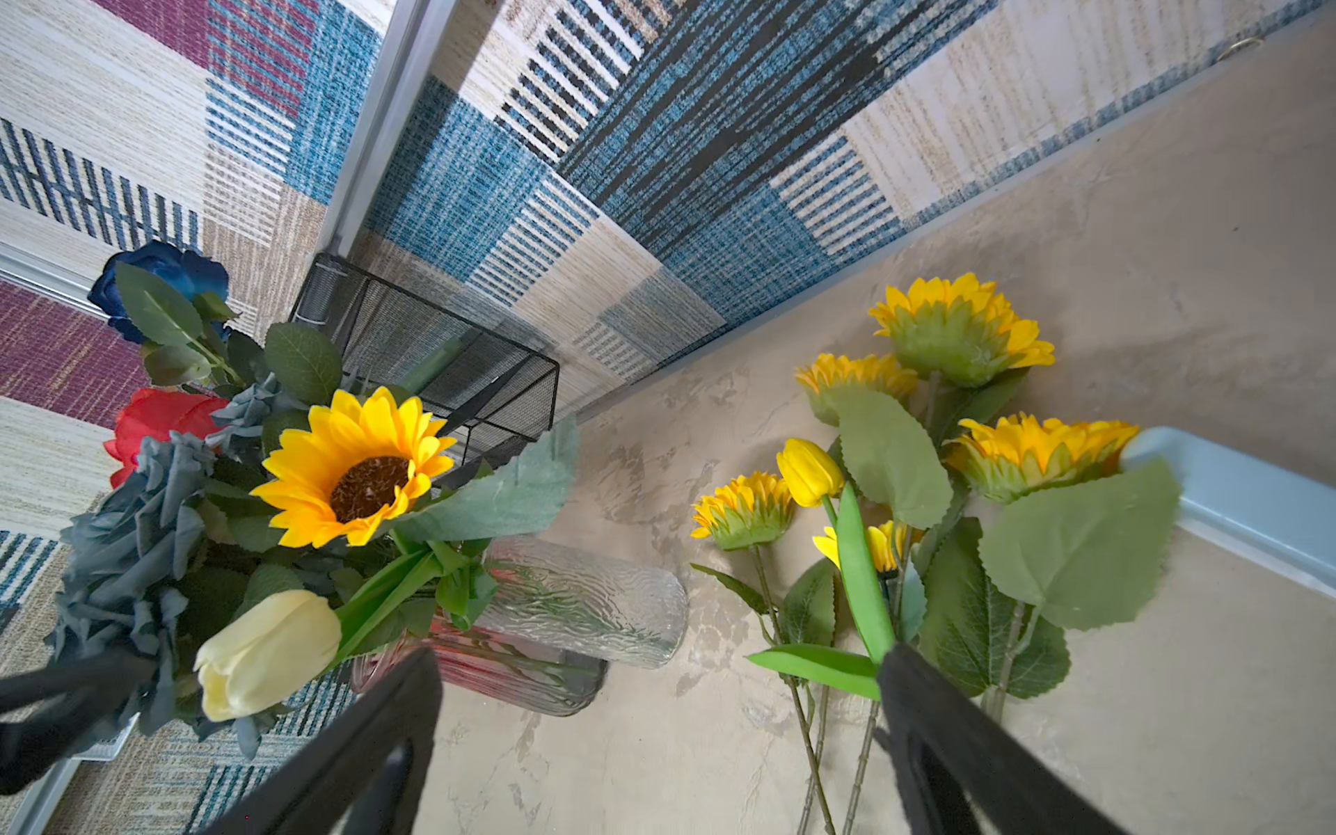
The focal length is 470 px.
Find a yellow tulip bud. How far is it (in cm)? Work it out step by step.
Location: (271, 650)
Edges: (238, 619), (292, 694)
Apparent span = sqrt((292 - 238)**2 + (694 - 619)**2) = 92 px
Physical span ~ 3.2 cm
Distance = focal length * physical span / apparent span = 470 * 3.2 / 92 = 16.3 cm
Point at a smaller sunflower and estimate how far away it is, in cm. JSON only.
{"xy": [874, 372], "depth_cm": 33.2}
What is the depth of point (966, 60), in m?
0.329
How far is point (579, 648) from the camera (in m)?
0.388
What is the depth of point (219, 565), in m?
0.247
